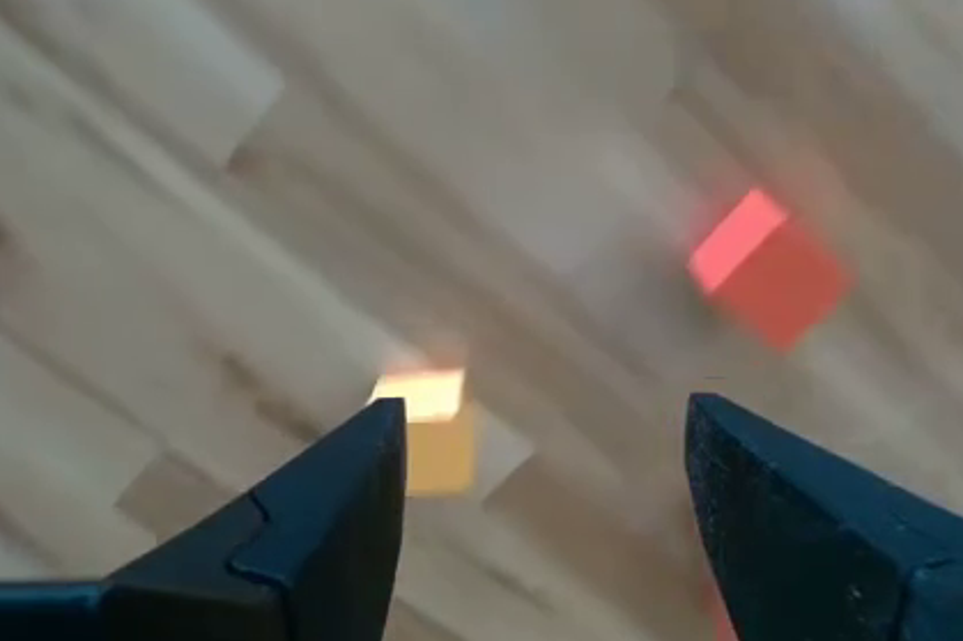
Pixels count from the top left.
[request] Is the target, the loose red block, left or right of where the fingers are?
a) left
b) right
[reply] b)
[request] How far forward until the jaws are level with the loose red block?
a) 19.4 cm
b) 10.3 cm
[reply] b)
